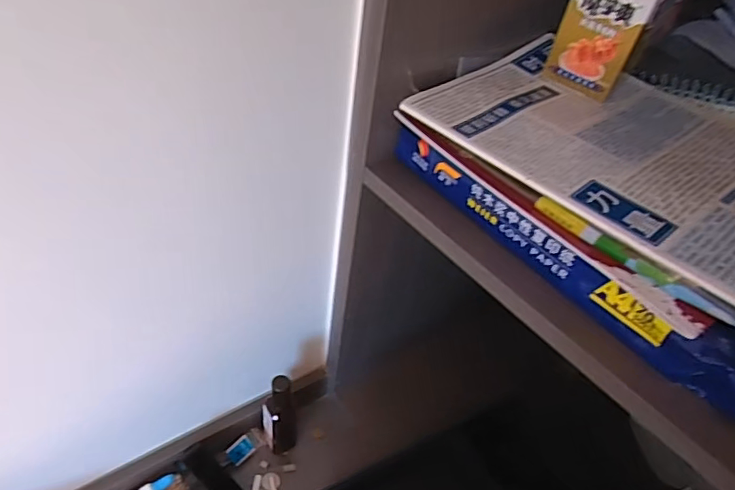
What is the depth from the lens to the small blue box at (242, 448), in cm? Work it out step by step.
Edges: (226, 463), (256, 437)
True size parallel to the image plane ≈ 5.1 cm
Size in the image = √((256 - 226)² + (463 - 437)²) = 40 px
Focal length ≈ 520 px
Depth = focal length · true size / size in the image = 520 · 5.1 / 40 = 66.3 cm
